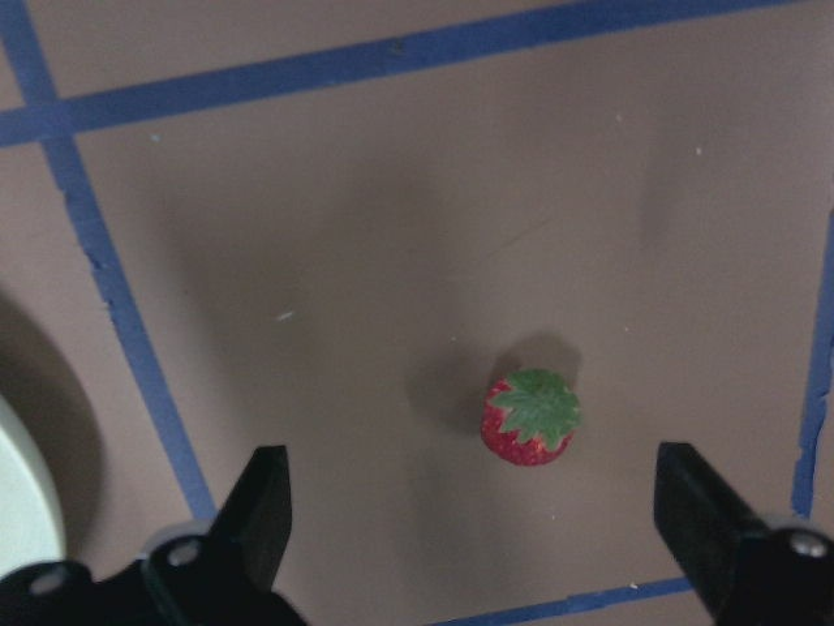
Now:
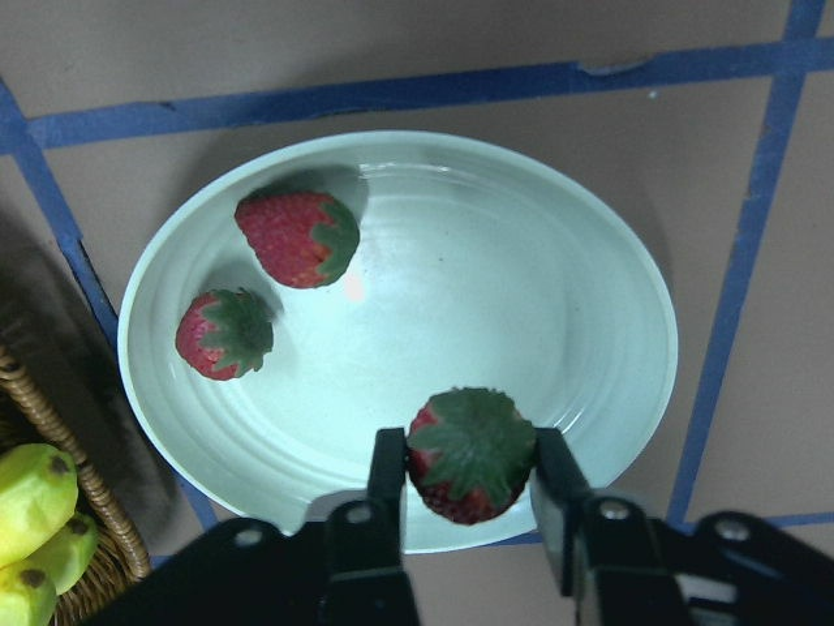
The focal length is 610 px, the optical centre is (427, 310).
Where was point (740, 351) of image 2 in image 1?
[197, 441]
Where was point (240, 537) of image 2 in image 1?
on the gripper
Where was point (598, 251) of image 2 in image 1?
out of view
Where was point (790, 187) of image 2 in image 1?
[123, 254]
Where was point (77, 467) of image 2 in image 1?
out of view
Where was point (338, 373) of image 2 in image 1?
out of view
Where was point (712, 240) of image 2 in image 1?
[76, 320]
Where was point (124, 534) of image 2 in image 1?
out of view
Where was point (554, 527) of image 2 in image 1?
on the gripper
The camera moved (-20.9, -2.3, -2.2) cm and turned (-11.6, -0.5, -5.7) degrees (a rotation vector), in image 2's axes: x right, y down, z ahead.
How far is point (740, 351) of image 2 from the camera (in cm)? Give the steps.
Same point in image 1: (197, 441)
Lens distortion: small
Corrected for the turn = (197, 441) rotated by (11.6, 0.5, 5.7) degrees = (202, 293)
Disparity in x = 202 − 740 = -538 px
Pixels from centre = 202 − 427 = -225 px
Depth = (focal length × move right − pixels from centre × move ahead) ÷ disparity = (610 × (-20.9) − (-225) × (-2.2)) ÷ (-538) = (-12749 − 495) ÷ (-538) = -13244 ÷ (-538) = 24.6 cm
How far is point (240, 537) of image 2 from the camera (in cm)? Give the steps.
Same point in image 1: it moves with the camera, so can't triangulate
Estimated depth ≈ 10.2 cm
